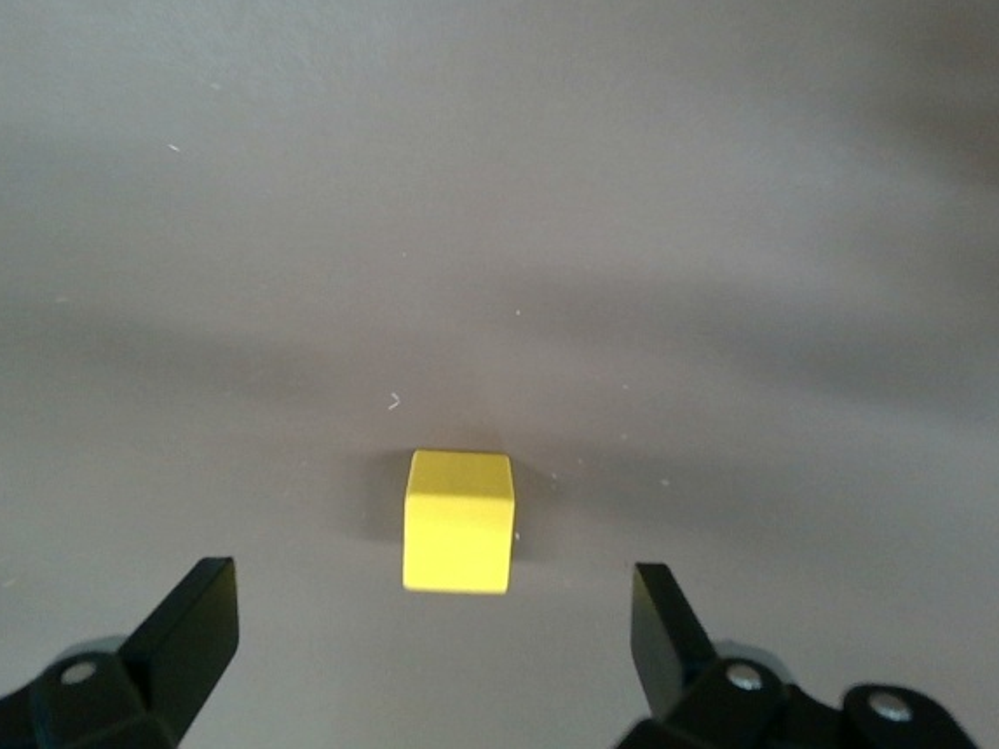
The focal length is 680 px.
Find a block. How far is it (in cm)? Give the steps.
Position in the image: (457, 521)
Edge pixels: (456, 593), (461, 452)
Span in the image = sqrt((461 - 456)**2 + (593 - 452)**2) = 141 px
True span ~ 6.8 cm
Distance = focal length * true span / span in the image = 680 * 6.8 / 141 = 32.8 cm
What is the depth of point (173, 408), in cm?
34.6
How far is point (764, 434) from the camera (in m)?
0.352
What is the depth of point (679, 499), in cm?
36.2
